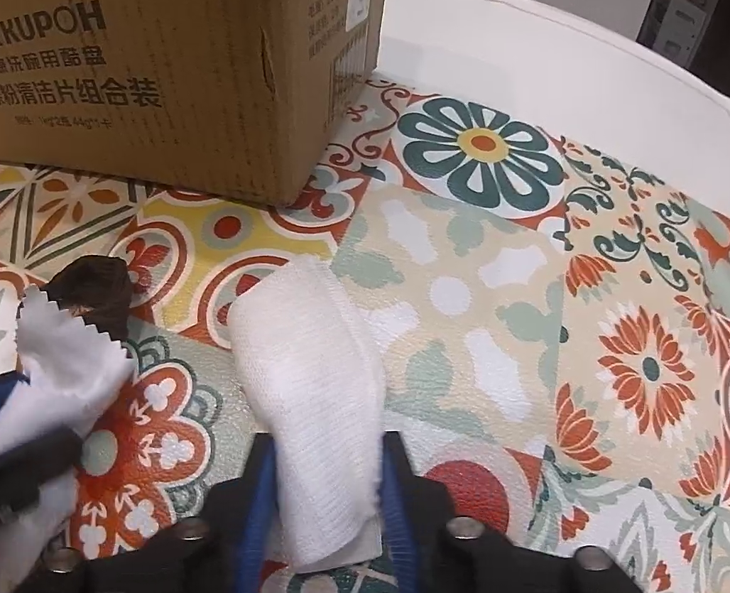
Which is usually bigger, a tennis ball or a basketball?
A basketball is bigger than a tennis ball.

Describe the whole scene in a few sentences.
A white table is partly covered by a colourful mat printed with floral and geometric tile designs. A brown cardboard box stands at the back left, and a folded white cloth lies between the gripper's jaws at the front. At the left edge there is another white cloth with a zigzag edge, next to a small dark brown item.

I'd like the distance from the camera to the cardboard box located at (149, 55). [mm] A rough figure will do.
117

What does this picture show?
It shows a gripper at a folded white cloth on a table with a tile-patterned cover, with a cardboard box behind it.

